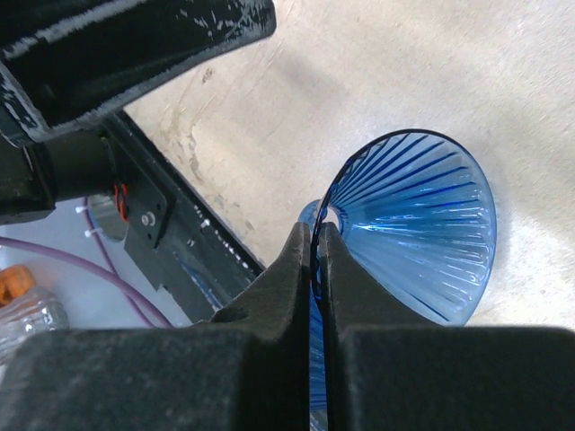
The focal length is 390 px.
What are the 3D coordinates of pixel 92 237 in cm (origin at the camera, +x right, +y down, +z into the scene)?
(-23.8, 2.7, 49.3)

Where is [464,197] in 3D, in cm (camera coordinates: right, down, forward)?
(8.5, -0.9, 18.2)

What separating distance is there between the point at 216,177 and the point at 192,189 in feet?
0.118

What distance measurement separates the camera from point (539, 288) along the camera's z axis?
17.8 centimetres

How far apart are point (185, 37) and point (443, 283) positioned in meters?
0.149

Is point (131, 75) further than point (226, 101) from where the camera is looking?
No

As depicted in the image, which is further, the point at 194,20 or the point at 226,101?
the point at 226,101

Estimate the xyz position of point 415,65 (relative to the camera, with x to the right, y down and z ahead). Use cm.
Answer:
(6.7, -7.8, 19.9)

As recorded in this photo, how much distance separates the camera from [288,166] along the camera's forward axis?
0.884 feet

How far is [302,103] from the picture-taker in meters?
0.252

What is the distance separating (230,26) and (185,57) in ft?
0.059

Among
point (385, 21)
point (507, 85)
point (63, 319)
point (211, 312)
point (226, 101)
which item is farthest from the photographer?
point (63, 319)

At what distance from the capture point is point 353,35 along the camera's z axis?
218 mm

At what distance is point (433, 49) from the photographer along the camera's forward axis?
7.52 inches

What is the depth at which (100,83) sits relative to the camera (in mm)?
114

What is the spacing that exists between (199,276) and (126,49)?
271 millimetres

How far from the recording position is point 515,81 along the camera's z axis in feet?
0.555

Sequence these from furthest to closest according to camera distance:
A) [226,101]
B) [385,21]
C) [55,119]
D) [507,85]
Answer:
[226,101]
[385,21]
[507,85]
[55,119]

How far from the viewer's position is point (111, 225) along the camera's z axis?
448 millimetres

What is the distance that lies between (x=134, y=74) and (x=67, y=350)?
9.9cm

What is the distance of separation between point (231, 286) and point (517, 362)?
31.2cm

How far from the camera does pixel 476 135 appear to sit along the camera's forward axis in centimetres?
18.5
